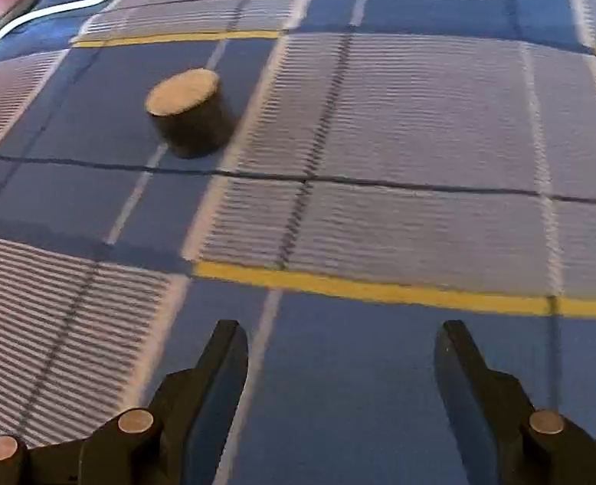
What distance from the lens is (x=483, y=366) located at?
91 mm

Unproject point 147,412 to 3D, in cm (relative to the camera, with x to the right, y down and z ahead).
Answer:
(-2.8, 3.2, 8.0)

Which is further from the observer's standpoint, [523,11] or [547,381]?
[523,11]

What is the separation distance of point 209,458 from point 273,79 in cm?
19.8

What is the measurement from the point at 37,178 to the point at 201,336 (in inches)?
5.66

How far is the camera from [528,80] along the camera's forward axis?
201 mm

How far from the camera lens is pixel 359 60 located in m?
0.230

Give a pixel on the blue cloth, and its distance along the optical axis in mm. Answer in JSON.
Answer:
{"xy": [504, 167], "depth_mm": 176}

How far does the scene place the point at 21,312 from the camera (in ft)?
0.583

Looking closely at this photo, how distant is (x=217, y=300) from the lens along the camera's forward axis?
6.53 inches

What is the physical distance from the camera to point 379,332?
147mm

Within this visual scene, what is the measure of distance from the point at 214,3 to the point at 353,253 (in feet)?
0.751

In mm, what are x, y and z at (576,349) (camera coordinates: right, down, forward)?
(87, 36, 128)

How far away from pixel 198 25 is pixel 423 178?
0.195 m

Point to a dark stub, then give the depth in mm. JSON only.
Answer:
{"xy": [188, 113], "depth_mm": 193}

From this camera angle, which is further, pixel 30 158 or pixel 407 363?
pixel 30 158

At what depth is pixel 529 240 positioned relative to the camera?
0.155 m

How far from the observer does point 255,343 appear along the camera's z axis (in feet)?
0.502
